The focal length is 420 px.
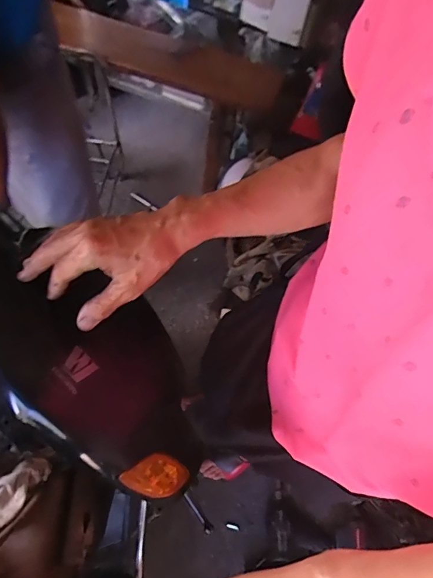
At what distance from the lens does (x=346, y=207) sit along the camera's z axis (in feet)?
1.046

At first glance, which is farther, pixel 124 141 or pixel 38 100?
pixel 124 141

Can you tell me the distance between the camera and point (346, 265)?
0.331 m

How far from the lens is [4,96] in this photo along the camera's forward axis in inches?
30.37

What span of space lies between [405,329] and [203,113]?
1617 millimetres

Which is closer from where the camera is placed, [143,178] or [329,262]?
[329,262]

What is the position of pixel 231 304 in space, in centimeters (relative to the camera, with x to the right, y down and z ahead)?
(4.1, 7.2, 142.6)

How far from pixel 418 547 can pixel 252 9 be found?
4.668ft

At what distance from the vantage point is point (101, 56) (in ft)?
4.400

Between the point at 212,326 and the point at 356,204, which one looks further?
the point at 212,326

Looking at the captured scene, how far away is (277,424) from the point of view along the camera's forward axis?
505 mm

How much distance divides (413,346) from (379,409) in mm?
61

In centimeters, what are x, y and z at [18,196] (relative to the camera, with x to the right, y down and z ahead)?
(-39.9, -17.3, 86.2)

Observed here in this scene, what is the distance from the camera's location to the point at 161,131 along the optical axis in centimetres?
170.7

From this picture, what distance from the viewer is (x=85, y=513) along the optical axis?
1.650 ft

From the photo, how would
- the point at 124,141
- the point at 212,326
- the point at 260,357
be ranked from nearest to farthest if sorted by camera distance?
1. the point at 260,357
2. the point at 212,326
3. the point at 124,141

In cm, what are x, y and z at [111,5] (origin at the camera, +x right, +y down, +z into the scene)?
(-41.1, -100.7, 179.5)

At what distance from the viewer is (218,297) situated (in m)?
1.439

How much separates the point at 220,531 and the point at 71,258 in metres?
1.026

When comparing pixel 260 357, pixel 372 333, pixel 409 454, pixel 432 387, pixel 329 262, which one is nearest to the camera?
pixel 432 387

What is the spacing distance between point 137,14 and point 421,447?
5.358ft

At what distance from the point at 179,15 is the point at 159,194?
0.531 metres

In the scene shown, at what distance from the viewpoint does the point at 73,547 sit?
462 millimetres
